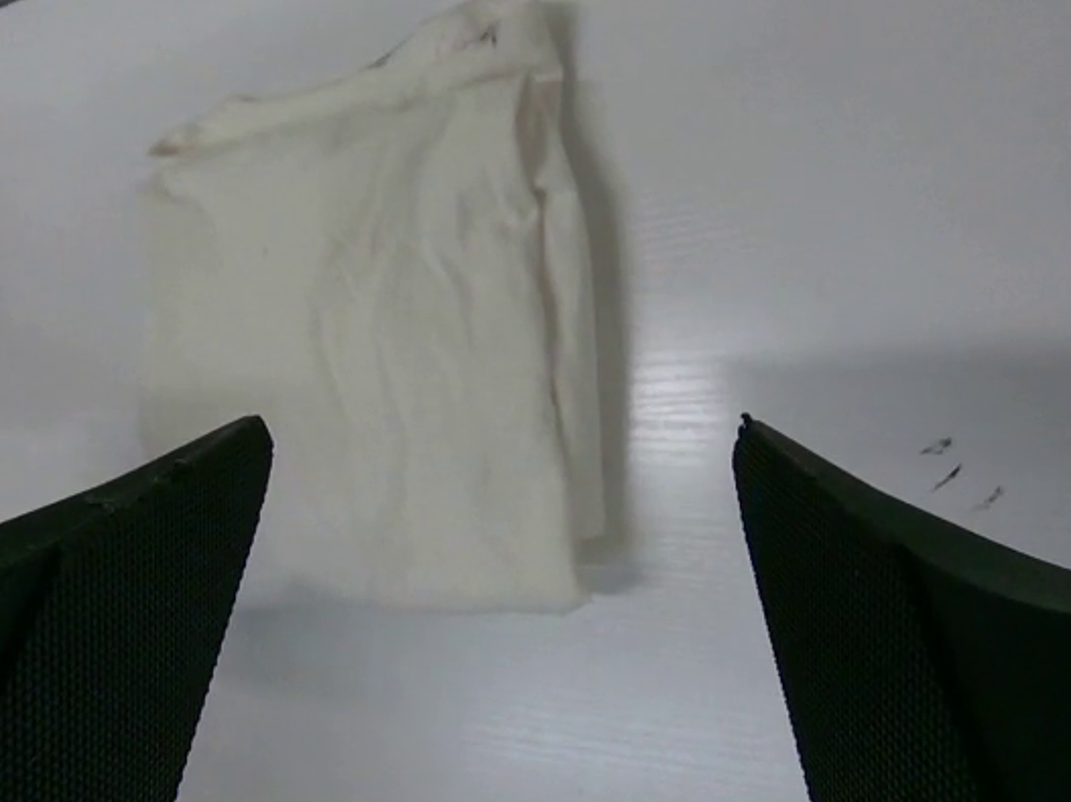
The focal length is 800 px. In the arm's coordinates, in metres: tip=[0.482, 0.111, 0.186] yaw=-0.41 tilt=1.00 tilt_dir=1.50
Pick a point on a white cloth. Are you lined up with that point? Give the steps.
White cloth: pixel (370, 248)
Spot straight below the gripper: (725, 407)
Error right in the picture ~ -0.137 m
Error up in the picture ~ 0.065 m
Picture right, in the arm's axes = (cos(yaw), sin(yaw)) = (cos(-0.41), sin(-0.41)) = (0.917, -0.399)
Picture up, in the arm's axes = (-sin(yaw), cos(yaw)) = (0.399, 0.917)
Move = error right * picture right + error up * picture up = -0.137 * (0.917, -0.399) + 0.065 * (0.399, 0.917) = (-0.100, 0.114) m
Target = tip + move = (0.482, 0.111) + (-0.100, 0.114) = (0.382, 0.225) m
Distance to move = sqrt((-0.100)**2 + 0.114**2) = 0.152 m
Lined up (within 0.02 m)? 0.152 >= 0.02, so no
